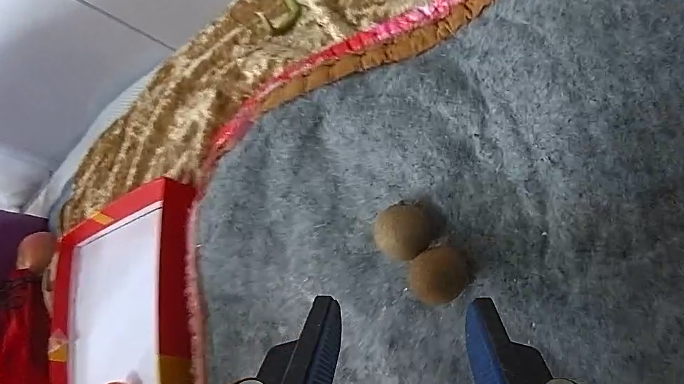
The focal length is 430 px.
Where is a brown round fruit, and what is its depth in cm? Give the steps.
Location: (439, 271)
Edge pixels: (414, 294), (463, 256)
Span in the image = √((463 - 414)² + (294 - 256)²) = 62 px
Physical span ≈ 2.2 cm
Distance = focal length × physical span / span in the image = 430 × 2.2 / 62 = 15.3 cm
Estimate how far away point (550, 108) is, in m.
0.138
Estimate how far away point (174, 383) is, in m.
0.211
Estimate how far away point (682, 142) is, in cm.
11.5
